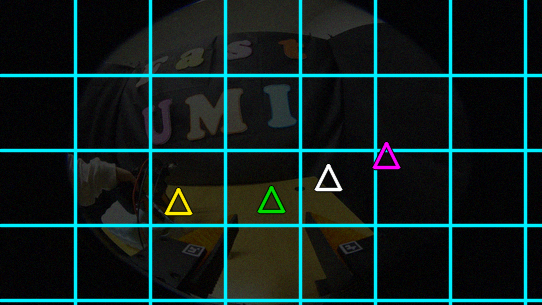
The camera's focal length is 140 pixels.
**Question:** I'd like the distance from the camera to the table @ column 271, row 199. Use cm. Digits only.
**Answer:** 62.8

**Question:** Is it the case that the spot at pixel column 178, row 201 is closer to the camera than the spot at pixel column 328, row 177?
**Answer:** Yes.

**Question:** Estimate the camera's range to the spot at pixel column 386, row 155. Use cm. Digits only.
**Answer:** 53.0

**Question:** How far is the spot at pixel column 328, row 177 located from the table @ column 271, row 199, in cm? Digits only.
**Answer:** 46.2

